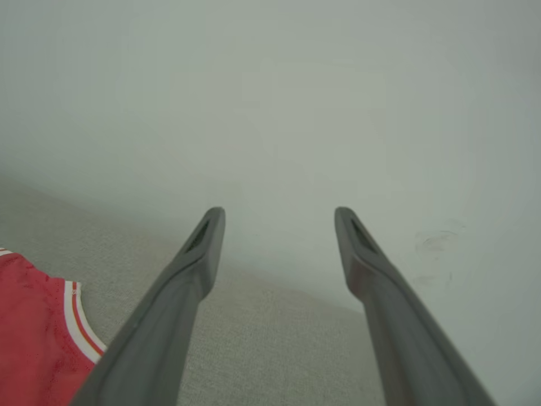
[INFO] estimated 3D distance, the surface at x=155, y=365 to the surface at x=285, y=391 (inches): 11
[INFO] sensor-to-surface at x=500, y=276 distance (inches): 22
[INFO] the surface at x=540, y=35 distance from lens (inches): 17
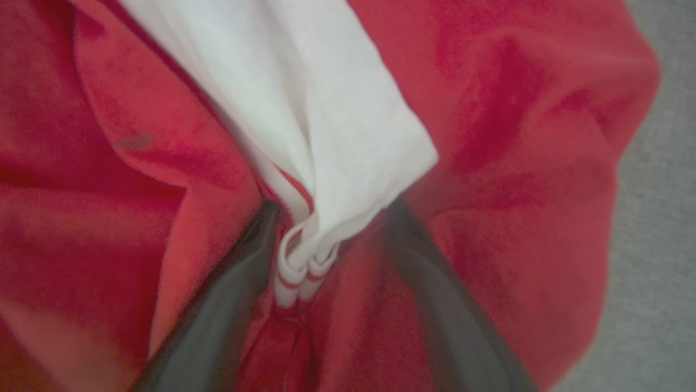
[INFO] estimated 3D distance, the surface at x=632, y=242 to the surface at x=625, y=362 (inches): 2
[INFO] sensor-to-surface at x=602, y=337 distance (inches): 3
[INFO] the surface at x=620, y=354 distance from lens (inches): 3
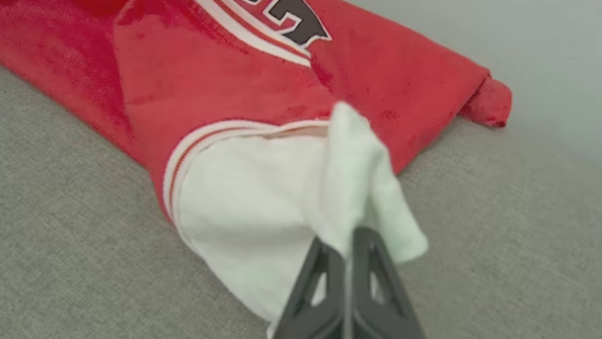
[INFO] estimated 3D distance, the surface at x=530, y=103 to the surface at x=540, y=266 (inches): 10
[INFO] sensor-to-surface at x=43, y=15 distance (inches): 11
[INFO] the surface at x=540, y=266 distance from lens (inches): 9
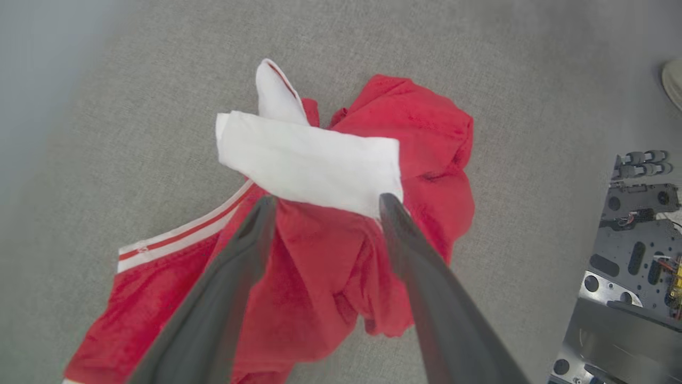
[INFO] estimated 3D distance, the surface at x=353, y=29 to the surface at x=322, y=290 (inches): 8
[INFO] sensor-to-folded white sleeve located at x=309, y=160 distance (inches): 5
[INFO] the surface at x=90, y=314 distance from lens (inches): 8
